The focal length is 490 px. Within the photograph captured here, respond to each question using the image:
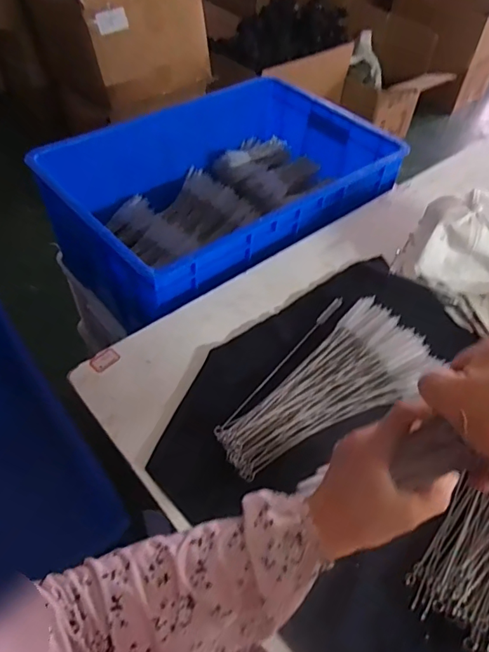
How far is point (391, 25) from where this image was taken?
217.0 cm

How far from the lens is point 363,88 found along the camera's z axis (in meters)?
2.064

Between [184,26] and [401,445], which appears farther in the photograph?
[184,26]

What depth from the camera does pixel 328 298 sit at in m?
0.726

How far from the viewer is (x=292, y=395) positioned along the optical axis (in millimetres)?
598

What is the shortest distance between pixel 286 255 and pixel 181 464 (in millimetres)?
387

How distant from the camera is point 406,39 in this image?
214.1 centimetres

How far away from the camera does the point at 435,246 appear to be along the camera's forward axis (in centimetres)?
71.1

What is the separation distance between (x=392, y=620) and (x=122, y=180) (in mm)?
870

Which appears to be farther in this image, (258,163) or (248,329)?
(258,163)

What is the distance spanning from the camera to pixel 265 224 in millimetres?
782

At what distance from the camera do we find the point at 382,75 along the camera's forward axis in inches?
87.36

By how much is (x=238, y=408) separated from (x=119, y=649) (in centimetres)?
30.0

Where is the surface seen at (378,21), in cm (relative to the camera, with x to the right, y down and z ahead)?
(60.8, -137.8, 221.0)

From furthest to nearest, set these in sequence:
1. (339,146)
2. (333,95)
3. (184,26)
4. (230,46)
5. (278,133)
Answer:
(333,95) > (230,46) > (184,26) > (278,133) > (339,146)

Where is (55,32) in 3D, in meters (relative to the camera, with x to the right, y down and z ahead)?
(-0.671, -1.043, 1.734)

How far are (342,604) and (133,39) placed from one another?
156.5cm

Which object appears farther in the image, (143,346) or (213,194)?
(213,194)

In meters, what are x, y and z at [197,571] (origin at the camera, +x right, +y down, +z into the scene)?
(-0.034, 0.174, 0.346)

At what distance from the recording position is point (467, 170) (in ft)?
3.258

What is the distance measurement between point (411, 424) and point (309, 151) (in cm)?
90.2

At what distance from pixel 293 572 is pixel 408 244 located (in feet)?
1.854

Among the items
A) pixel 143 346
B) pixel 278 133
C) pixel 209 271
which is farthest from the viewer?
pixel 278 133
